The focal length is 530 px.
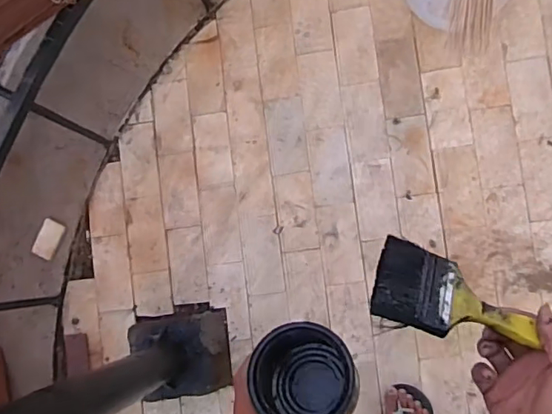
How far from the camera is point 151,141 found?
4.835ft

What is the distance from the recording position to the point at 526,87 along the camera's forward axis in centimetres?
133.0

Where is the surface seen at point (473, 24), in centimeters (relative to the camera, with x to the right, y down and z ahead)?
(36.5, -33.7, 98.4)

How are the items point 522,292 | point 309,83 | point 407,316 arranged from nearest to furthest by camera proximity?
point 407,316
point 522,292
point 309,83

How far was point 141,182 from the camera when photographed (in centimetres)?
146.1

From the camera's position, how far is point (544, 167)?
1313 mm

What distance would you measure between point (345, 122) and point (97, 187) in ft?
2.270

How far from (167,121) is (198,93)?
0.116 meters

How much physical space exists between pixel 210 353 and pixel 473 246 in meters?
0.696

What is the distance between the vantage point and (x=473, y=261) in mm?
1306

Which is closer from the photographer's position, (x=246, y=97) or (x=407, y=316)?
(x=407, y=316)

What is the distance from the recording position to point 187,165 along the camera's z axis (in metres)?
1.453

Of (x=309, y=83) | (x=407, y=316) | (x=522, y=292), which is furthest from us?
(x=309, y=83)

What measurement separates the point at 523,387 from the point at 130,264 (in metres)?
1.159

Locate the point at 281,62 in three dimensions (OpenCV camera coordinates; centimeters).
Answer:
(1.4, -38.5, 143.6)

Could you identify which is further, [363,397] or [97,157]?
[97,157]

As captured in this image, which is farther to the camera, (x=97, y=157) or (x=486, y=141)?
(x=97, y=157)

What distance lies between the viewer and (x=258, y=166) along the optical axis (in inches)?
55.68

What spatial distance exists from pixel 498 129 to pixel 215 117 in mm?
732

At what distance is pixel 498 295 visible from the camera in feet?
4.229

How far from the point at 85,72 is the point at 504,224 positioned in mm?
1178

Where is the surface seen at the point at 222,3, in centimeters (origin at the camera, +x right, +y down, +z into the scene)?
(-14.5, -55.5, 147.4)

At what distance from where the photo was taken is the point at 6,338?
4.715 feet
